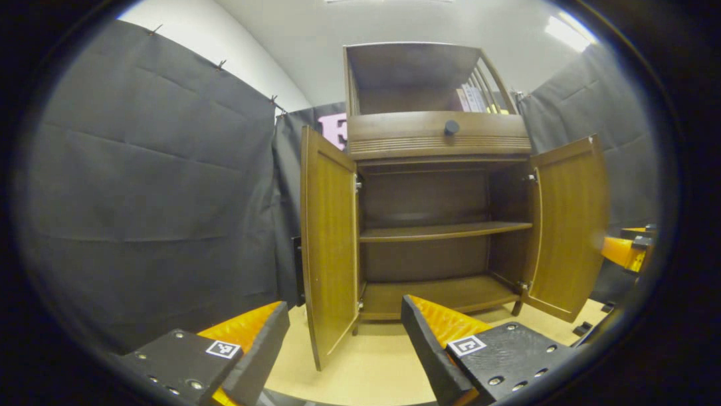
Which is the more distant of the brown wooden shoe cabinet at (437, 143) and pixel (426, 47)? Use a full sentence.
For the brown wooden shoe cabinet at (437, 143) versus pixel (426, 47), the deeper object is pixel (426, 47).
Can you tell how far pixel (389, 302) is from the camera? Use a full sentence.
In this image, the depth of pixel (389, 302) is roughly 73.0 cm.
Can you tell how much farther the camera is from pixel (503, 218) than from pixel (364, 145)? Use a full sentence.
Taking pixel (364, 145) as the reference, pixel (503, 218) is farther away by 14.1 cm.
What distance is there between pixel (389, 302) and the brown wooden shoe cabinet at (437, 143)? Use a full sentence.
The distance from pixel (389, 302) to the brown wooden shoe cabinet at (437, 143) is 65.4 cm.
I'm wondering how far pixel (364, 145) is from pixel (503, 218). Use a full sentence.
Pixel (503, 218) and pixel (364, 145) sit about 66.9 cm from each other.
